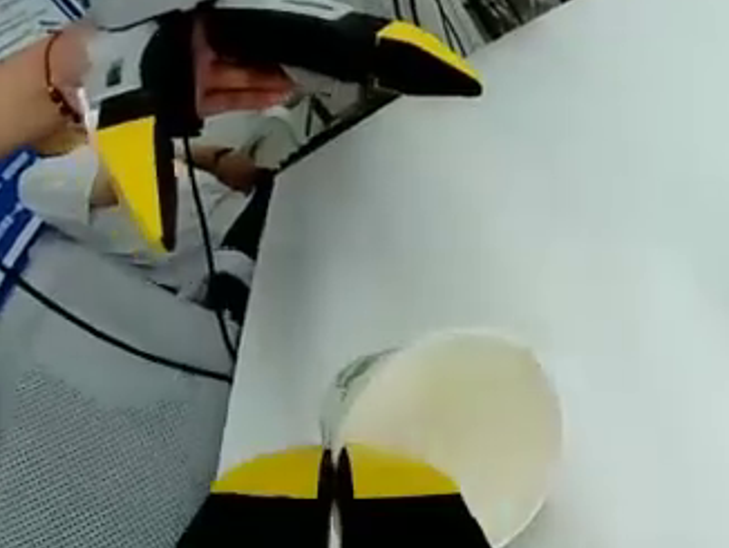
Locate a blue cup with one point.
The camera can't see the blue cup from here.
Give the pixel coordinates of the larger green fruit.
There isn't a larger green fruit in this view.
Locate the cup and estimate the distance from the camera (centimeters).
(461, 432), 12.0 cm
